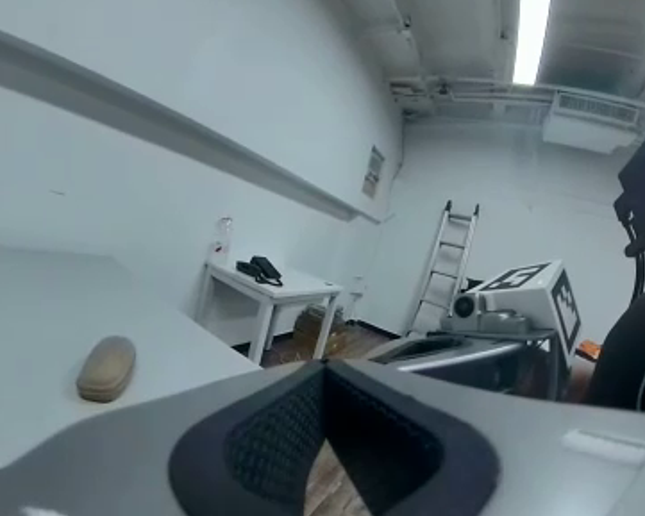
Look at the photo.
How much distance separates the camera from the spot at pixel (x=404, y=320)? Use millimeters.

3426 mm

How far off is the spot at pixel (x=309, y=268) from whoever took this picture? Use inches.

104.3 in

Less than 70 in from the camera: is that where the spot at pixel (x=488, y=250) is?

Nope

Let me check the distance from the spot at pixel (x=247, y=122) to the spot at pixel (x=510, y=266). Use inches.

126.7 in

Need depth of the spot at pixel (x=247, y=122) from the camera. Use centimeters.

138.5 cm

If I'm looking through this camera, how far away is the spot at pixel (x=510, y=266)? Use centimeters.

287.4 cm

